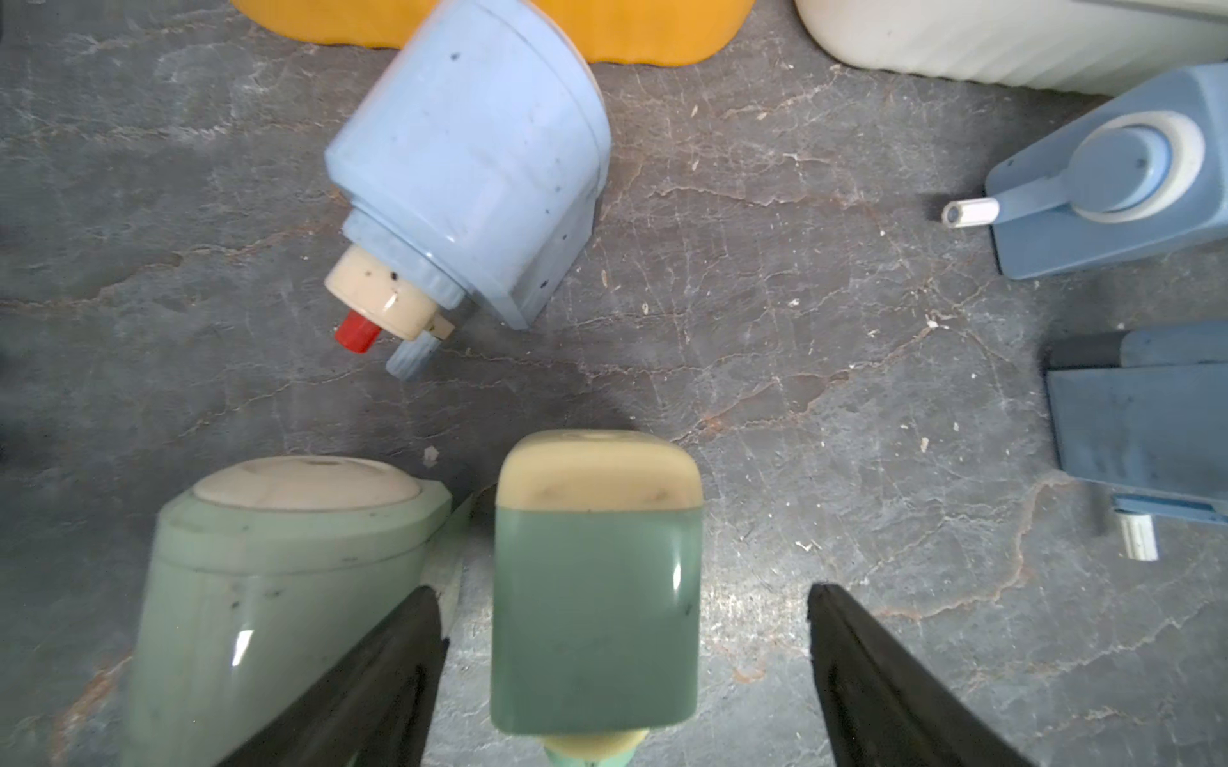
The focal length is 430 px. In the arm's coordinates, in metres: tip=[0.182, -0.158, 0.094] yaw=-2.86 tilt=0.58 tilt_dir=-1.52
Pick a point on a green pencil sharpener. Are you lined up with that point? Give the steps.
Green pencil sharpener: pixel (595, 598)
Spot straight below the gripper: (614, 600)
Offset right in the image ≈ -0.004 m
Offset up in the image ≈ 0.000 m
Image right, in the arm's axes = (cos(yaw), sin(yaw)) = (cos(-2.86), sin(-2.86)) = (-0.961, -0.278)
Image up, in the arm's axes = (-sin(yaw), cos(yaw)) = (0.278, -0.961)
Move = offset right · image right + offset up · image up = -0.004 · (-0.961, -0.278) + 0.000 · (0.278, -0.961) = (0.004, 0.001) m
Target = tip + move = (0.182, -0.158) + (0.004, 0.001) = (0.186, -0.157) m
Length of the move = √(0.004² + 0.001²) = 0.004 m
Lined up (within 0.02 m)? 0.004 < 0.02, so yes
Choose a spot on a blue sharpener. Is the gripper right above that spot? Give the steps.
Blue sharpener: pixel (471, 165)
Spot straight below the gripper: (614, 600)
Offset right in the image ≈ -0.033 m
Offset up in the image ≈ 0.094 m
Image right, in the arm's axes = (cos(yaw), sin(yaw)) = (cos(-2.86), sin(-2.86)) = (-0.961, -0.278)
Image up, in the arm's axes = (-sin(yaw), cos(yaw)) = (0.278, -0.961)
Move = offset right · image right + offset up · image up = -0.033 · (-0.961, -0.278) + 0.094 · (0.278, -0.961) = (0.058, -0.081) m
Target = tip + move = (0.182, -0.158) + (0.058, -0.081) = (0.240, -0.239) m
Length of the move = √(0.058² + (-0.081)²) = 0.100 m
Lined up (within 0.02 m)? 0.100 ≥ 0.02, so no
